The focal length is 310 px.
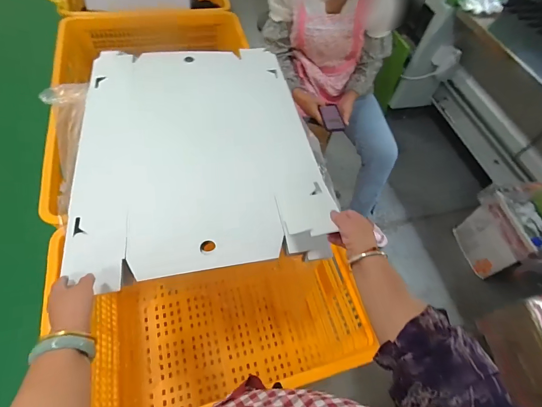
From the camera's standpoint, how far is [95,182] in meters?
0.644

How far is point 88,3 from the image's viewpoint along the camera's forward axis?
3.869 feet

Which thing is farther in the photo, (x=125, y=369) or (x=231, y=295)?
(x=231, y=295)

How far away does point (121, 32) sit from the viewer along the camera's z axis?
1.202m

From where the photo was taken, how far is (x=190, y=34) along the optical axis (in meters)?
1.303

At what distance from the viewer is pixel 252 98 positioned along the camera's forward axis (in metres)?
0.864

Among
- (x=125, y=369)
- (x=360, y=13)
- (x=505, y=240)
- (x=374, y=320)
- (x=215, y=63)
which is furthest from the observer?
(x=505, y=240)

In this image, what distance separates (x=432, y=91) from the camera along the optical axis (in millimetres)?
1899

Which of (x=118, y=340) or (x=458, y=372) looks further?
(x=118, y=340)

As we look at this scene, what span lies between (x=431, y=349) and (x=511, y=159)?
5.035 feet

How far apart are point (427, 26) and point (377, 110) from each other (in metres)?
0.738

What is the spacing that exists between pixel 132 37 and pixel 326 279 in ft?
3.895

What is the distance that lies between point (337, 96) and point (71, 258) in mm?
1094

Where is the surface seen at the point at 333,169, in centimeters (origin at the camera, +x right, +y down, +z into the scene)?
(37.8, -20.2, 186.2)

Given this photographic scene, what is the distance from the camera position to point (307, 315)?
96.1cm

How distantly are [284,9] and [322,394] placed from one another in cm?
114.6

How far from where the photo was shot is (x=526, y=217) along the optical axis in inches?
52.01

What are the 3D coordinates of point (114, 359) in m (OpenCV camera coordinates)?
(-0.416, 0.416, 0.825)

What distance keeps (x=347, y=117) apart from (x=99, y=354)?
1.098 m

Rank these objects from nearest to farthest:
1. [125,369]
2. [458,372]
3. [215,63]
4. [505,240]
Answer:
[458,372]
[125,369]
[215,63]
[505,240]

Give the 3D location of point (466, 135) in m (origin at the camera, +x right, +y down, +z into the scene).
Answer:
(1.104, -0.387, 1.751)

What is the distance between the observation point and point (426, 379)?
0.341 metres

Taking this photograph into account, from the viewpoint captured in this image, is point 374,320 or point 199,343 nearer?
point 374,320
